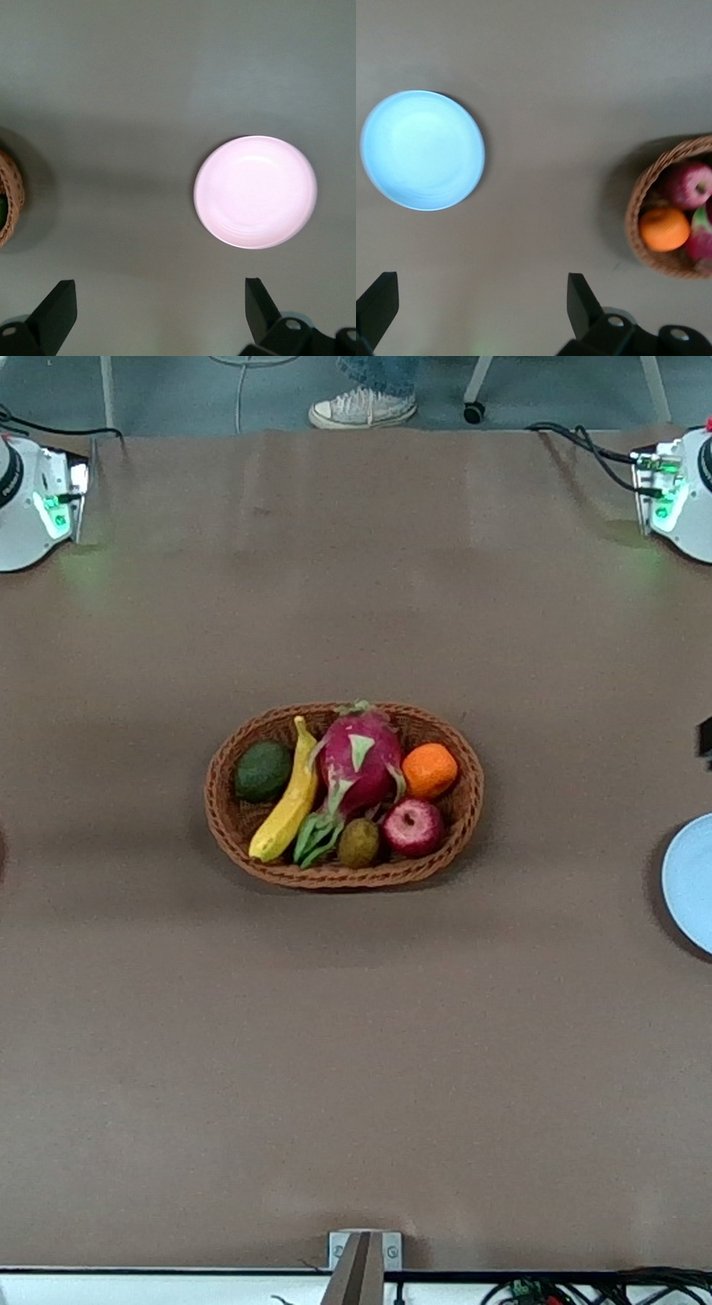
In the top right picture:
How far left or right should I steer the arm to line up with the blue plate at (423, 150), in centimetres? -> 12.0 centimetres to the left
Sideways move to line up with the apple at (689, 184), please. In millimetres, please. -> 281 millimetres to the right
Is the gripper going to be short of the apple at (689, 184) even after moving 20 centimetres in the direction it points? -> Yes
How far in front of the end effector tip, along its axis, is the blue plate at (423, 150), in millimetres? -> Approx. 329 millimetres
